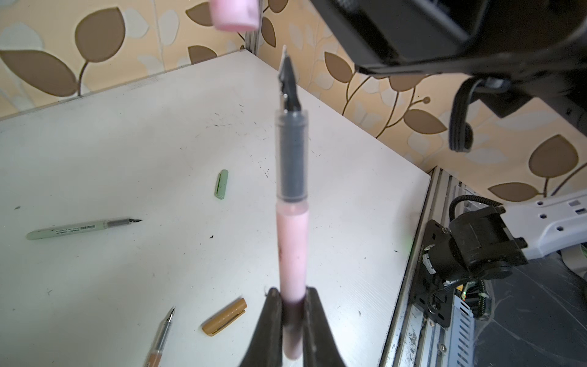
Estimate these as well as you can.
The up/down offset of the pink pen located at (290,227) from the tool axis, in the gripper's frame, is 4.1 cm up.
The straight-line distance between the gripper tips and the brown cap located at (221,320) is 22.5 cm.
Seen from the wrist camera, the green pen located at (98,224) is offset from the fingertips by 27.5 cm left.
Lining the jaws up with the brown pen located at (156,354) requires a translation of 15.7 cm left and 18.2 cm down.
The lateral move that lines the hand up with the pink pen located at (290,227) is 0.1 cm left.
Measured along the approach axis, the fingertips are short of the brown pen located at (156,354) by 6.3 cm.
